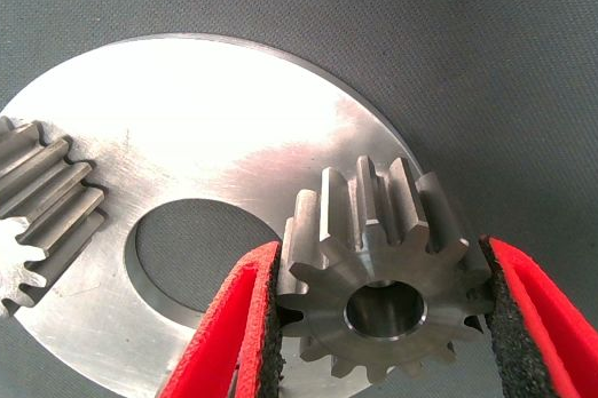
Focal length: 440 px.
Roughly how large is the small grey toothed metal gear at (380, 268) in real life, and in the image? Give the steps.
Physical span ≈ 4.3 cm
Opposite edges: (362, 157), (397, 366)
Span in the image = √((397 − 362)² + (366 − 157)²) = 212 px
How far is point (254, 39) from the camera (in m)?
0.107
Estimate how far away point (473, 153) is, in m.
0.118
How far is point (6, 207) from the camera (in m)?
0.090
